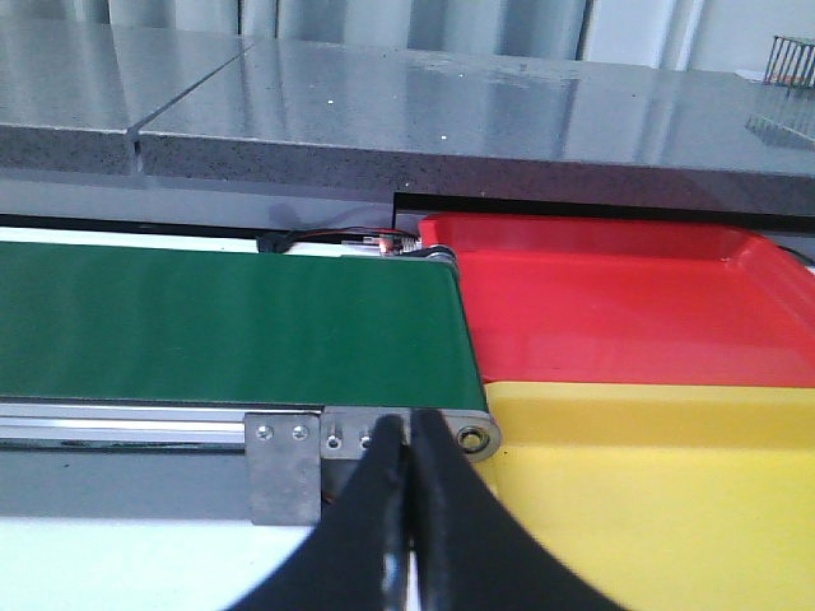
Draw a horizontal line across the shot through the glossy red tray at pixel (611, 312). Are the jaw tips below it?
yes
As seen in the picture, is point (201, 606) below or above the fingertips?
below
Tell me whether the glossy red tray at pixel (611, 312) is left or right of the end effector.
right
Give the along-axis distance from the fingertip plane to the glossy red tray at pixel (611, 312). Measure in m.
0.377 meters
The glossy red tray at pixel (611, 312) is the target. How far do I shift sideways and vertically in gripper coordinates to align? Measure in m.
0.170 meters right, then 0.127 meters down
